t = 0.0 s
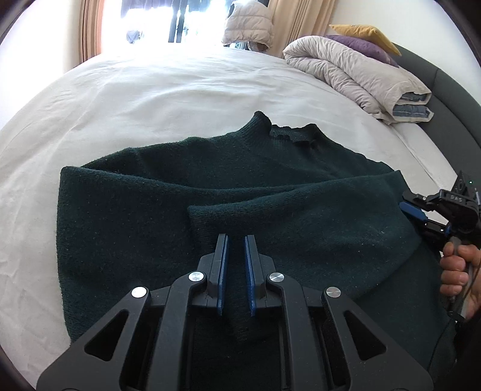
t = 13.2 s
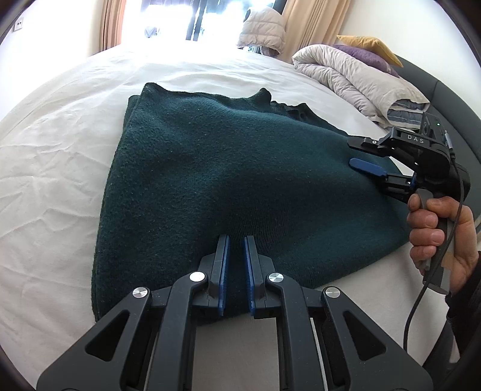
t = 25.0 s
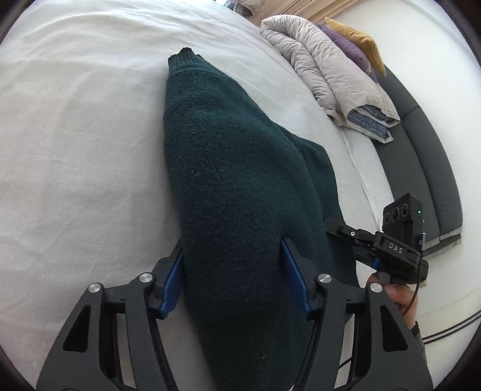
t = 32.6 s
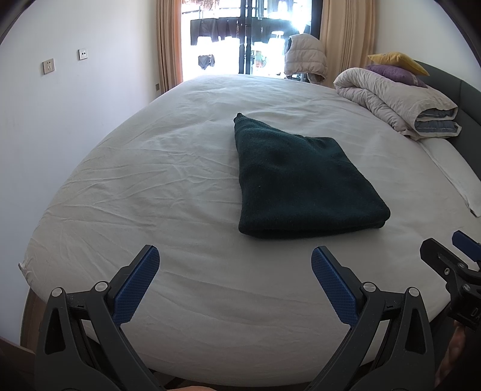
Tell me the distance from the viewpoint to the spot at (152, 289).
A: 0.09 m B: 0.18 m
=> B
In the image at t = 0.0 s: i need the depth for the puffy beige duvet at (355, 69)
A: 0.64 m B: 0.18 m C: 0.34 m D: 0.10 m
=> A
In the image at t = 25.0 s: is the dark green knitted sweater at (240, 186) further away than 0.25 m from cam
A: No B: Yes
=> A
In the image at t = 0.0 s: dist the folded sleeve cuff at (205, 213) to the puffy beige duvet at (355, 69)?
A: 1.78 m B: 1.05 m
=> B
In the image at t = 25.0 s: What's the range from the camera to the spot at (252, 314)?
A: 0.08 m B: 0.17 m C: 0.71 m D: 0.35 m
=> A
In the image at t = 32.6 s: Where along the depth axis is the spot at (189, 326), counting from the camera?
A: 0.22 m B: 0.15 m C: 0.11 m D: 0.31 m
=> B
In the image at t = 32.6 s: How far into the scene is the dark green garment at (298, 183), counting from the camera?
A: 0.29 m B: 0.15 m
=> A
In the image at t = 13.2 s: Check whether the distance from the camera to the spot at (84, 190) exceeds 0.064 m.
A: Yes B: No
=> A
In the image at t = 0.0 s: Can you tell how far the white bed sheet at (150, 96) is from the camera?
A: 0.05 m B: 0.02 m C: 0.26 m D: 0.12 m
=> C
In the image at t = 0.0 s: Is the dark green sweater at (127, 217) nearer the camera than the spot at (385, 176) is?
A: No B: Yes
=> B
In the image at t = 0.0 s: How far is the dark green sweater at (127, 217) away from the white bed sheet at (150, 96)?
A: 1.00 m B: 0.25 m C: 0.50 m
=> B
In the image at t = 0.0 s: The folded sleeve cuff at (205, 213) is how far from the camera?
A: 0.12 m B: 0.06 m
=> A
